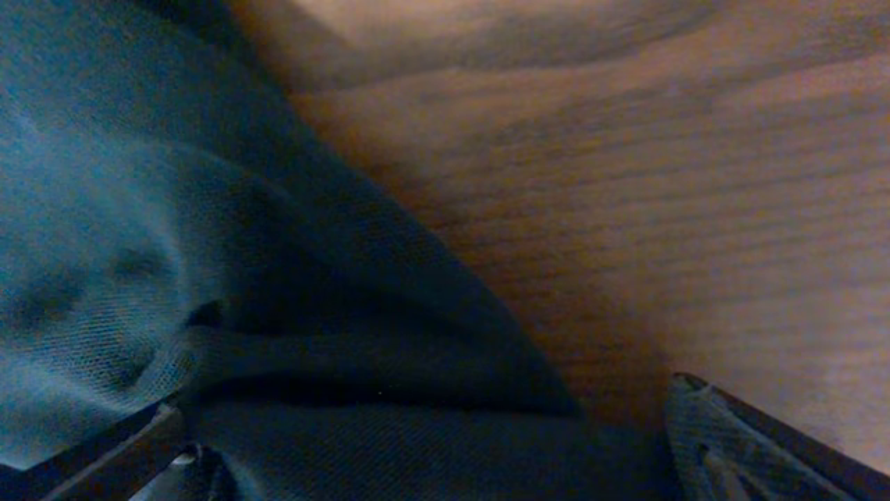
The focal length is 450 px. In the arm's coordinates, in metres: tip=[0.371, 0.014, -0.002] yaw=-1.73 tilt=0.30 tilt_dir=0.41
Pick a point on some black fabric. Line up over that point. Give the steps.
Black fabric: pixel (224, 277)
Going straight down, the gripper lands at: (439, 414)
Offset right in the image ≈ -0.048 m
Offset up in the image ≈ 0.027 m
Image right, in the arm's axes = (cos(yaw), sin(yaw)) = (cos(-1.73), sin(-1.73)) = (-0.159, -0.987)
Image up, in the arm's axes = (-sin(yaw), cos(yaw)) = (0.987, -0.159)
Move = offset right · image right + offset up · image up = -0.048 · (-0.159, -0.987) + 0.027 · (0.987, -0.159) = (0.034, 0.043) m
Target = tip + move = (0.371, 0.014) + (0.034, 0.043) = (0.405, 0.057) m
Length of the move = √(0.034² + 0.043²) = 0.055 m
Lined up before the move (within 0.02 m)? 0.055 ≥ 0.02, so no
